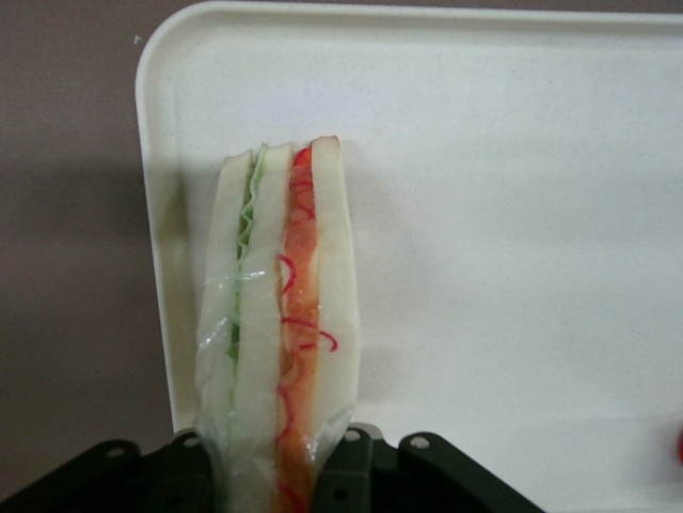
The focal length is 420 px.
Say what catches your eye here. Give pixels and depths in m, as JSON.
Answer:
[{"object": "sandwich", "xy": [281, 321], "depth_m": 0.113}]

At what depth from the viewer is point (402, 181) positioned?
7.09 inches

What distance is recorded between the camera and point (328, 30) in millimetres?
164

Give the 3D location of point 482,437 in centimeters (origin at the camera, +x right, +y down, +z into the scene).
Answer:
(7.2, 9.1, 21.4)

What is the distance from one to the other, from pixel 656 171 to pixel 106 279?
253mm

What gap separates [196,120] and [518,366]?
18.7 centimetres

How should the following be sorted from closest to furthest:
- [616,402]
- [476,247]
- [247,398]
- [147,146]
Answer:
[247,398] → [147,146] → [476,247] → [616,402]

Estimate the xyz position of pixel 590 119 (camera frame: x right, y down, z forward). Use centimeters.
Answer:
(10.6, -6.2, 17.8)

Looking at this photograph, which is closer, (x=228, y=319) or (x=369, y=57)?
(x=228, y=319)

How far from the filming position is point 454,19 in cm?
16.6

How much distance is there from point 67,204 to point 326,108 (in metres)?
0.119

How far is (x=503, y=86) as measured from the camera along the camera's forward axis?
6.79 inches

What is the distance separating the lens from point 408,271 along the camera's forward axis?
7.50 inches

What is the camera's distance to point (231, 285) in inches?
4.77

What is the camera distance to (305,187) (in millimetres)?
140

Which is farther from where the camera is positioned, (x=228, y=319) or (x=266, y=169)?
(x=266, y=169)

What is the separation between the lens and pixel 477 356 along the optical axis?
20.3 cm

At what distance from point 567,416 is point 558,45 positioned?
0.581ft
